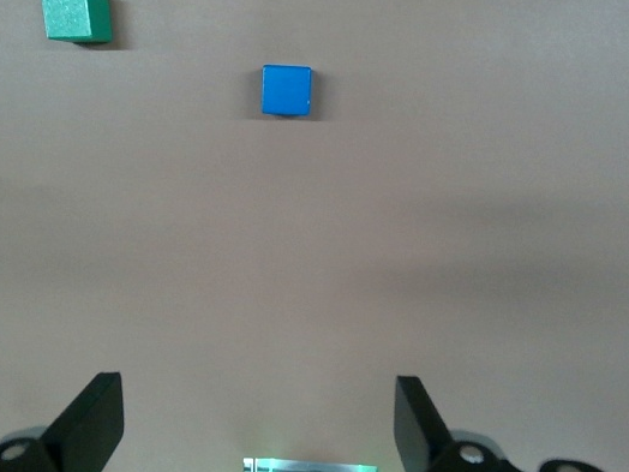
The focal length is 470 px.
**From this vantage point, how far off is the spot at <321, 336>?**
Close to 61.7 cm.

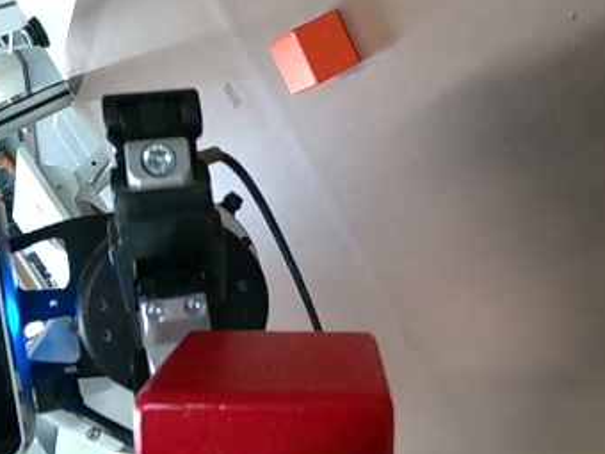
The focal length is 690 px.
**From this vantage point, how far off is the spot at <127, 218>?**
Close to 22.1 cm.

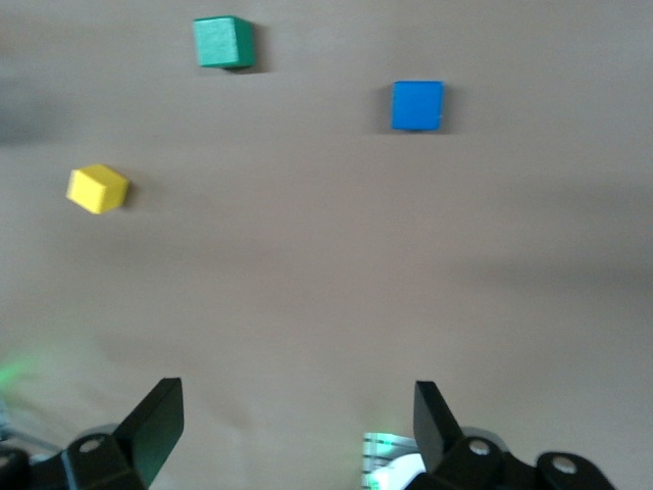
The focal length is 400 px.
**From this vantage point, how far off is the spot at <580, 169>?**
Close to 44.6 cm.

